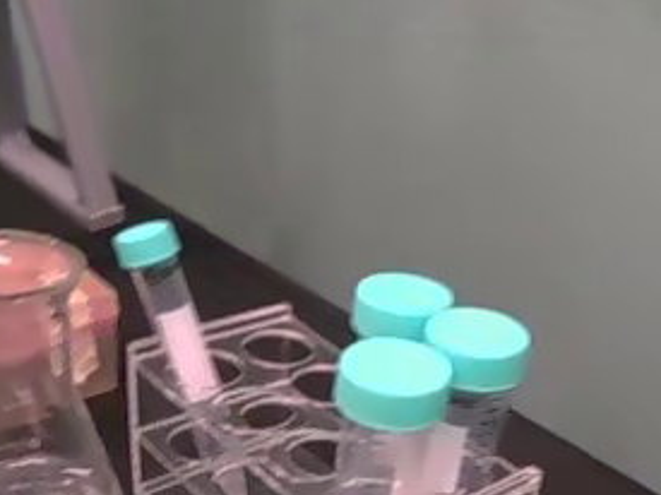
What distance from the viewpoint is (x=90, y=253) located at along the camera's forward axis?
63.8 cm

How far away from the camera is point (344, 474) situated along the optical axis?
294 mm

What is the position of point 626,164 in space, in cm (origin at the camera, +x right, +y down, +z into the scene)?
(26.3, -7.4, 82.9)

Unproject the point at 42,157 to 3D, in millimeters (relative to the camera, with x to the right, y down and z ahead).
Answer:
(-216, -66, 755)

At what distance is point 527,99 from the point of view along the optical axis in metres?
0.900

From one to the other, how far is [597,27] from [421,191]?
286 millimetres

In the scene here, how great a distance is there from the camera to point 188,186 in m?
1.432

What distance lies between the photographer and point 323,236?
1.201 m

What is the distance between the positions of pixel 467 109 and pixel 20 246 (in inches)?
28.90

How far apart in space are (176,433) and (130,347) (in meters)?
0.046

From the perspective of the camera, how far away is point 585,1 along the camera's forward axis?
0.828 meters

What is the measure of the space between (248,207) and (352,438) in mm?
1045

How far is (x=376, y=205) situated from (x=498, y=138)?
0.697 feet

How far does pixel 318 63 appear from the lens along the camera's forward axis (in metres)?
1.127

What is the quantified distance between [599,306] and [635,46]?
0.242m

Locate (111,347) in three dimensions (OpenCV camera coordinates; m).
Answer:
(-0.107, 0.050, 0.479)

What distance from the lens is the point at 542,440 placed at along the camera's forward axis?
0.466 meters

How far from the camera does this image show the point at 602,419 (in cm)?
91.3
